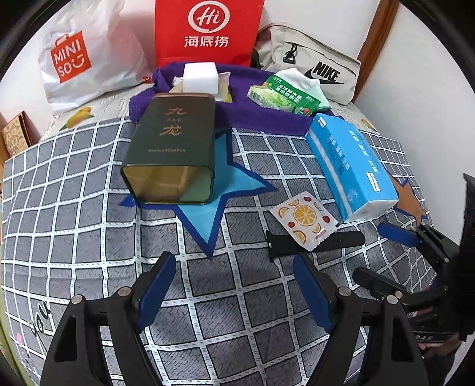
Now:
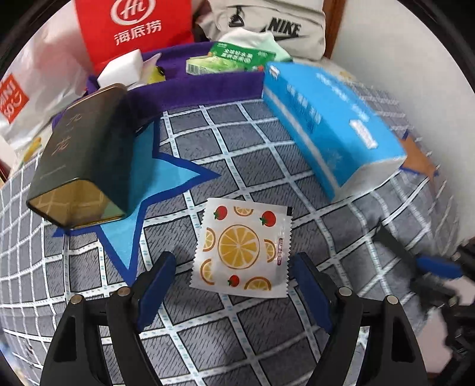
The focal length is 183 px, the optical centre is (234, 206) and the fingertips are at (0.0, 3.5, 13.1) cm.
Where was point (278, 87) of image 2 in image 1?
[322, 135]
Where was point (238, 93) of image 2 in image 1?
[290, 129]
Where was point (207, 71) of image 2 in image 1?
[268, 103]
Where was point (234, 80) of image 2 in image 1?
[290, 119]
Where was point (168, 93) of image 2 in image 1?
[242, 115]
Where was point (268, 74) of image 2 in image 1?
[316, 122]
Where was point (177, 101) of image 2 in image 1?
[246, 123]
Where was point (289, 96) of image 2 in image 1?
[330, 145]
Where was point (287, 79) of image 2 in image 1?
[331, 131]
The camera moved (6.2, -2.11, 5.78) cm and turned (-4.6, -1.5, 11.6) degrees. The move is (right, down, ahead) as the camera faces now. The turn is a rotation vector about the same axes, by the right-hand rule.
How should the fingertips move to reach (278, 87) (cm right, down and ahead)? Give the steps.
Match in image 1: (322, 135)
Lens distortion: too large to triangulate
Depth by eye ≈ 15.6 cm
Right of the camera ≈ 4.6 cm
Down from the camera ≈ -12.3 cm
From the fingertips = (right, down, depth) - fingertips = (4.6, -12.3, 15.6) - (0.0, 3.5, 13.1) = (4.6, -15.8, 2.5) cm
If I closed now, would that point be between the fingertips? no
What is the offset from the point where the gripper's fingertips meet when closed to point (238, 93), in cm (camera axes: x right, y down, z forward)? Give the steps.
Match in image 1: (290, 129)
Lens distortion: too large to triangulate
Depth by eye ≈ 18.7 cm
Right of the camera ≈ 0.5 cm
Down from the camera ≈ -13.5 cm
From the fingertips = (right, down, depth) - fingertips = (0.5, -13.5, 18.7) - (0.0, 3.5, 13.1) = (0.5, -17.0, 5.6) cm
If I closed now, would that point be between the fingertips? no
